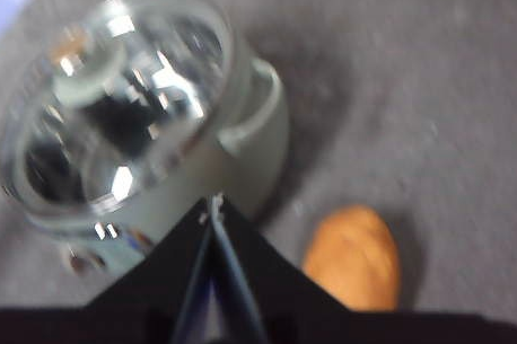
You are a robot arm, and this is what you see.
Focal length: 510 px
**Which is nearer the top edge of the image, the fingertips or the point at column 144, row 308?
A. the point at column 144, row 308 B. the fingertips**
B. the fingertips

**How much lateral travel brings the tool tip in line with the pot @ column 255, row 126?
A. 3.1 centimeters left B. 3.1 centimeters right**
B. 3.1 centimeters right

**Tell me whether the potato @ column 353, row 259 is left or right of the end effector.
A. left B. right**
B. right

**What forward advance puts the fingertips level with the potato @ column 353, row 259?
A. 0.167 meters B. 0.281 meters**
A. 0.167 meters

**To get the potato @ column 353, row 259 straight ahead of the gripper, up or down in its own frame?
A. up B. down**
B. down

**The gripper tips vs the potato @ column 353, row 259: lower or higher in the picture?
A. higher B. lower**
A. higher

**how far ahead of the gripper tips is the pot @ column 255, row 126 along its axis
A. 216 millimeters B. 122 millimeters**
A. 216 millimeters

